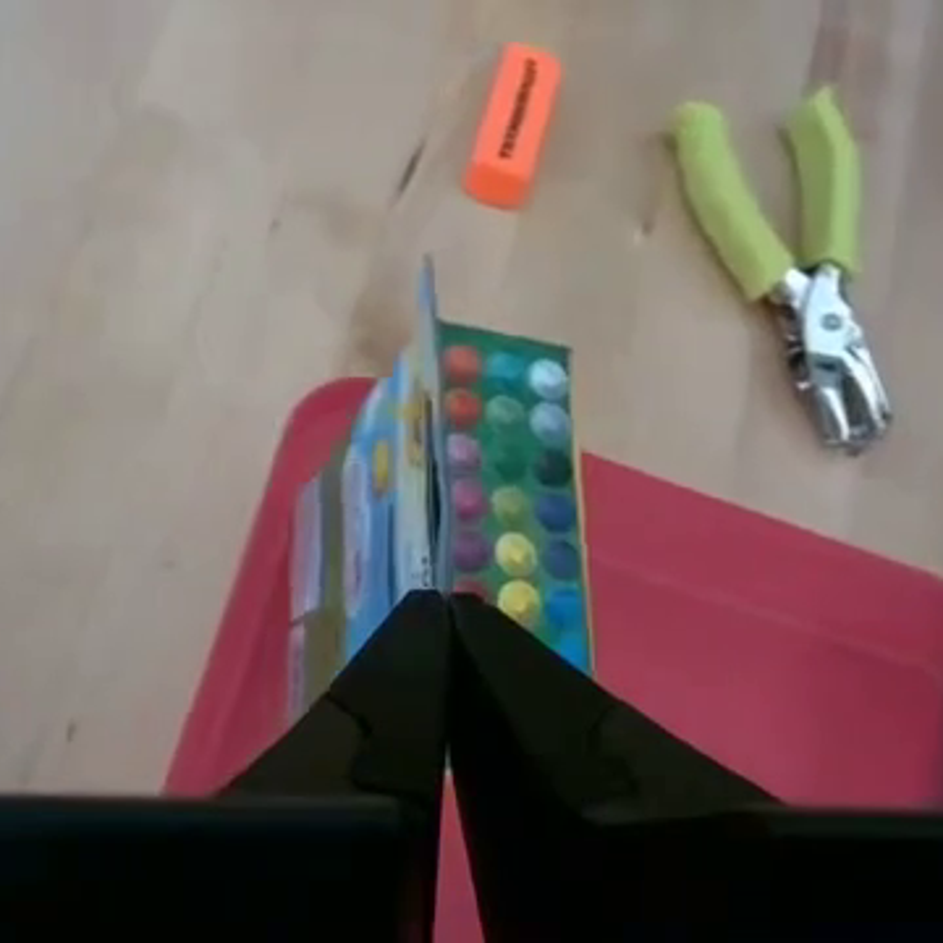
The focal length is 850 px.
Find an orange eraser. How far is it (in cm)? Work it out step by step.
Pixel: (527, 69)
Endpoints: (483, 118), (544, 134)
Apparent size = sqrt((544 - 483)^2 + (134 - 118)^2) = 63 px
Actual size ≈ 2.2 cm
Distance from the camera = focal length * actual size / apparent size = 850 * 2.2 / 63 = 29.7 cm
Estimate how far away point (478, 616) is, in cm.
9.6
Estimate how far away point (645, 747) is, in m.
0.066
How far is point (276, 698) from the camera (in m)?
0.254
